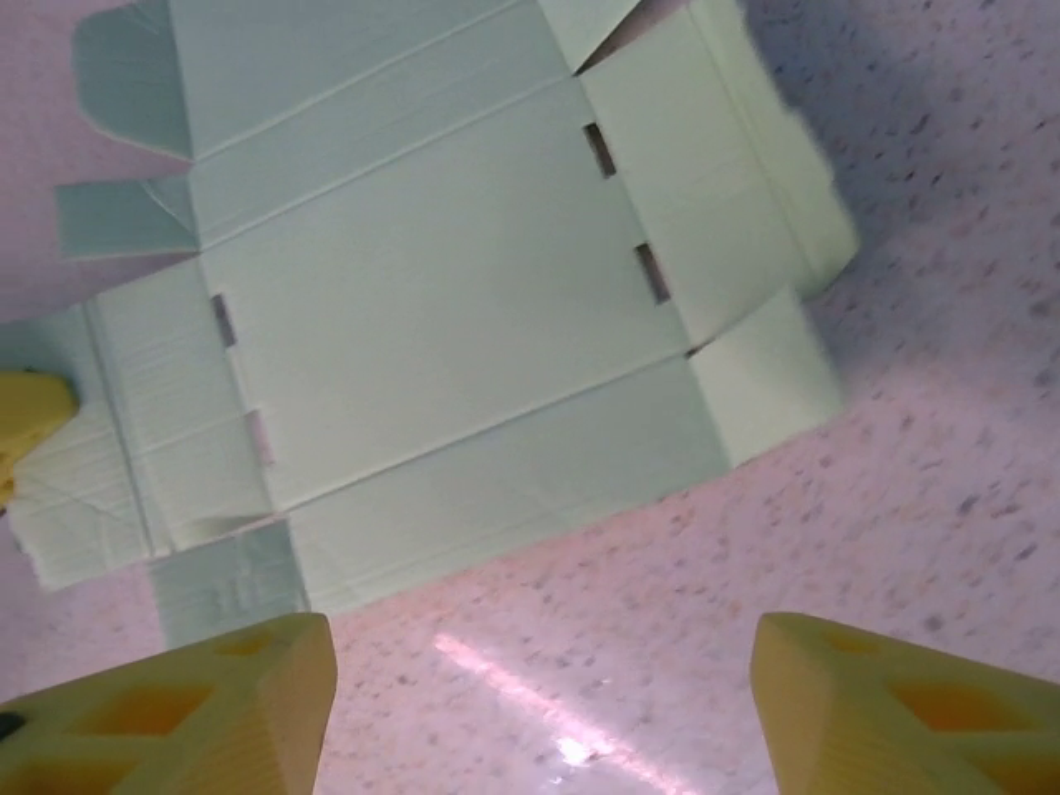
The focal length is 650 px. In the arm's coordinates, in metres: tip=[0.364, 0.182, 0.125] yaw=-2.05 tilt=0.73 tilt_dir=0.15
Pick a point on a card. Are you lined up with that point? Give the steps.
Card: pixel (449, 315)
Where the gripper would land, going straight down: (722, 556)
Error right in the picture ≈ -0.079 m
Error up in the picture ≈ 0.077 m
Picture right, in the arm's axes = (cos(yaw), sin(yaw)) = (cos(-2.05), sin(-2.05)) = (-0.461, -0.887)
Picture up, in the arm's axes = (-sin(yaw), cos(yaw)) = (0.887, -0.461)
Move = error right × picture right + error up × picture up = -0.079 × (-0.461, -0.887) + 0.077 × (0.887, -0.461) = (0.105, 0.035) m
New position = tip + move = (0.364, 0.182) + (0.105, 0.035) = (0.469, 0.217) m
Length of the move = √(0.105² + 0.035²) = 0.111 m
Lined up (within 0.02 m)? 0.111 ≥ 0.02, so no
